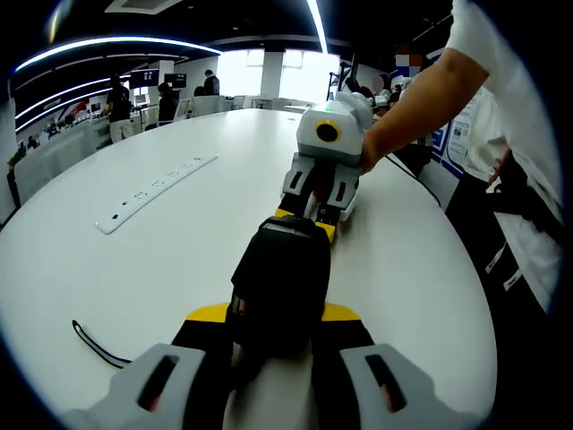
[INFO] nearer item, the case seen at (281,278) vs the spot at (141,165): The case seen at (281,278)
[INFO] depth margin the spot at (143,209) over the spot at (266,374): 5 inches
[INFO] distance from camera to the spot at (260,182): 12 inches
